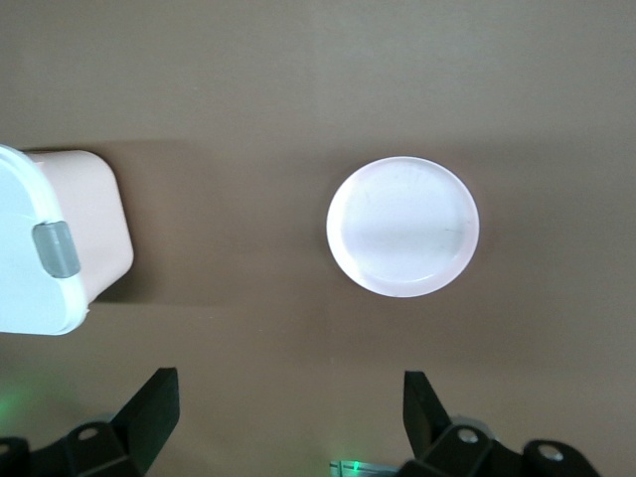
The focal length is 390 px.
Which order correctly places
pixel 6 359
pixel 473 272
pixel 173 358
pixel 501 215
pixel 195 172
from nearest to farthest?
pixel 501 215 < pixel 473 272 < pixel 195 172 < pixel 173 358 < pixel 6 359

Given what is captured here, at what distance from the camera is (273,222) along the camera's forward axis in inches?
20.87

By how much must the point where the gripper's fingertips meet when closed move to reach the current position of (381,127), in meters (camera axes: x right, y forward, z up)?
(0.083, 0.294, 0.194)

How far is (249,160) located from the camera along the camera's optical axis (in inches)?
19.92

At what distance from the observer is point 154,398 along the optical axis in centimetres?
12.8

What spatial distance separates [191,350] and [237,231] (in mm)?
241

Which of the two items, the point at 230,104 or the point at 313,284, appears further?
the point at 313,284

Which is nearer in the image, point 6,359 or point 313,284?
point 313,284

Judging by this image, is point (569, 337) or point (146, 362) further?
point (146, 362)

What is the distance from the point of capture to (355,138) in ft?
1.54

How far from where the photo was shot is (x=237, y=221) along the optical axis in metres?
0.54

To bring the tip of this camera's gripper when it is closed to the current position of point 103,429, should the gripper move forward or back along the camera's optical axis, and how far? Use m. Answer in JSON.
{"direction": "back", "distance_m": 0.053}

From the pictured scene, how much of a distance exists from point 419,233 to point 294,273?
18.4 cm

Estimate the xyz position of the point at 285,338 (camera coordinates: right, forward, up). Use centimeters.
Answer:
(-5.4, 59.4, -15.1)

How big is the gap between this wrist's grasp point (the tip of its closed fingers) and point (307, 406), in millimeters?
517

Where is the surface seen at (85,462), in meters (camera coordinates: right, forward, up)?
(-0.058, 0.095, -0.055)

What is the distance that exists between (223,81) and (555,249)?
0.46 meters

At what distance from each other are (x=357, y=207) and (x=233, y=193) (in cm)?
17.2

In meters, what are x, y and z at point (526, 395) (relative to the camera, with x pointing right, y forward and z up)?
(0.292, 0.541, -0.220)

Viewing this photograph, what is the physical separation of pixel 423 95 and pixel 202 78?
27.3 centimetres

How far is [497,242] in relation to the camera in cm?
47.6

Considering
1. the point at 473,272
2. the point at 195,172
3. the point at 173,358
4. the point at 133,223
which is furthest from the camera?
the point at 173,358

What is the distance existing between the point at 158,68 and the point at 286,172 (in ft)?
0.69

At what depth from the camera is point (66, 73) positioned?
51.7 cm

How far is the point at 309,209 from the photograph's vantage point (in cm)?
51.3

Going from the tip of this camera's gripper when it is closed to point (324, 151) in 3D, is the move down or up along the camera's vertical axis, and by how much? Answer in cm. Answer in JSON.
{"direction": "up", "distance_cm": 17.1}

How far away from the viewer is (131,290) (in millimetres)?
626
